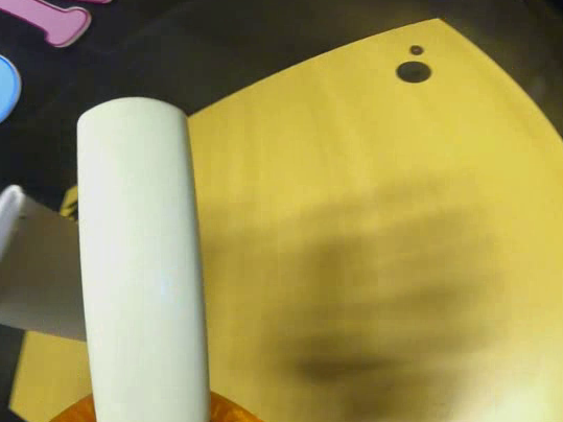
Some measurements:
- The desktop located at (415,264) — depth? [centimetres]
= 32.8
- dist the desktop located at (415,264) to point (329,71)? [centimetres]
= 40.3
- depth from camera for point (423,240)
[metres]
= 0.336
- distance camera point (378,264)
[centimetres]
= 34.9
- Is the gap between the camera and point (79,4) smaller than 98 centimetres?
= yes
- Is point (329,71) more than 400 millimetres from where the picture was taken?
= yes
